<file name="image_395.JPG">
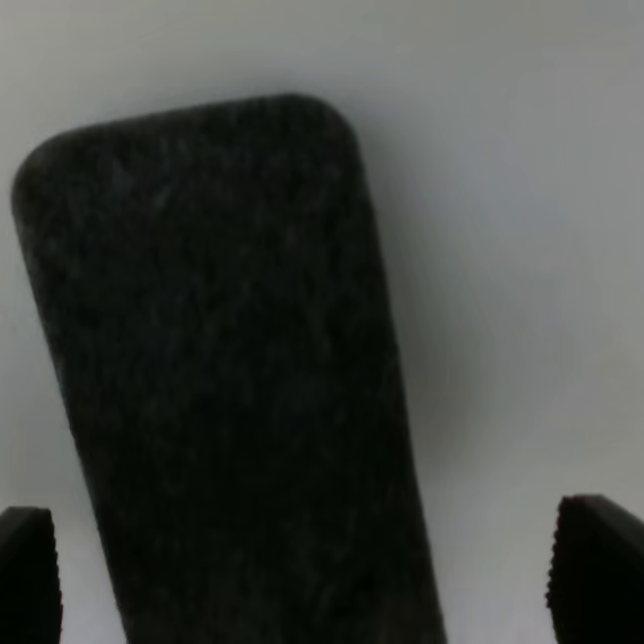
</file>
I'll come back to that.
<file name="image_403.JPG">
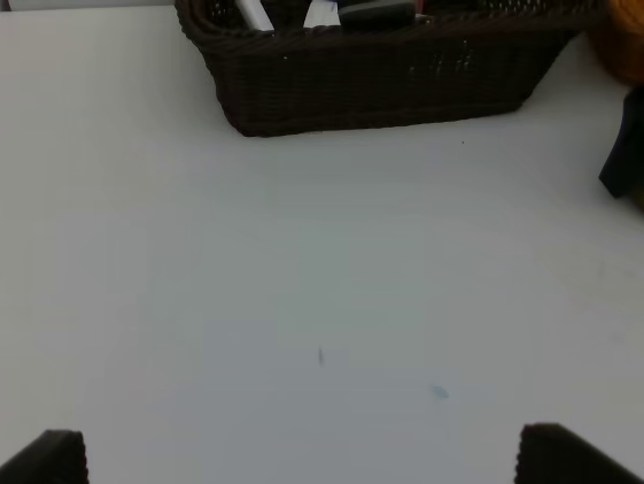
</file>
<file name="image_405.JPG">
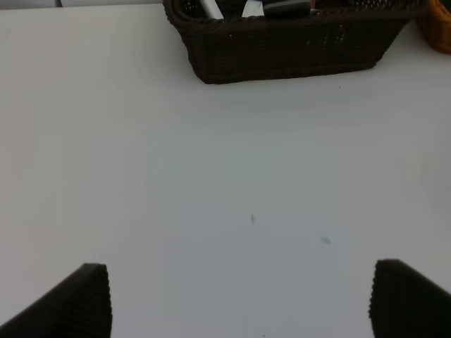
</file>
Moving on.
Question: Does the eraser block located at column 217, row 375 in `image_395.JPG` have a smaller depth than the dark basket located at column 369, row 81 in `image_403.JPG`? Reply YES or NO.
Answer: YES

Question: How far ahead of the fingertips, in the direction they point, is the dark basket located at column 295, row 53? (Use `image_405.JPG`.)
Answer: 37.8 cm

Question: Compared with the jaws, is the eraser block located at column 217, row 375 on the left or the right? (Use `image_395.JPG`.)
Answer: left

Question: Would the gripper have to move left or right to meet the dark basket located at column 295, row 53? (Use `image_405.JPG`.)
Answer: right

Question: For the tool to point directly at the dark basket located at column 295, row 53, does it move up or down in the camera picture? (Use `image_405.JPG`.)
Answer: up

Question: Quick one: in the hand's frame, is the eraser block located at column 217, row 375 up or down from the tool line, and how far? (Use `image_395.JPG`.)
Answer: 2.7 cm up

